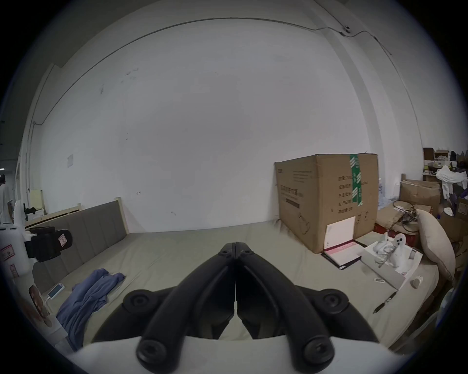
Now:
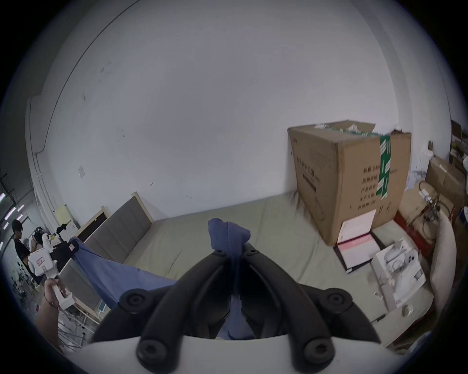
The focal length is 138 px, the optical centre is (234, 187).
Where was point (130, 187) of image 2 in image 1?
[115, 191]
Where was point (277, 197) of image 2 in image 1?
[261, 223]
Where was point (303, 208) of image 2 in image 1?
[286, 230]
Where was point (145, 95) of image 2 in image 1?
[160, 109]
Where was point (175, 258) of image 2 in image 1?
[150, 265]
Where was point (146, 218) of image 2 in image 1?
[122, 227]
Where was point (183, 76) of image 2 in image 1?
[197, 103]
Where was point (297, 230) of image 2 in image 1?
[282, 245]
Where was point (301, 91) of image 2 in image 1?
[288, 133]
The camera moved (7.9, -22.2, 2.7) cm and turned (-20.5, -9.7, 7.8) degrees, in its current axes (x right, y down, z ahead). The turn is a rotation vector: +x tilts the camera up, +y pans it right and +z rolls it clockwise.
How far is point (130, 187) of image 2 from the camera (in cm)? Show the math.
In image 1: (115, 191)
Lens distortion: too large to triangulate
Depth ≈ 122.0 cm
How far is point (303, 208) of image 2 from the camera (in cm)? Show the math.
In image 1: (286, 230)
Lens distortion: too large to triangulate
Depth ≈ 85.9 cm
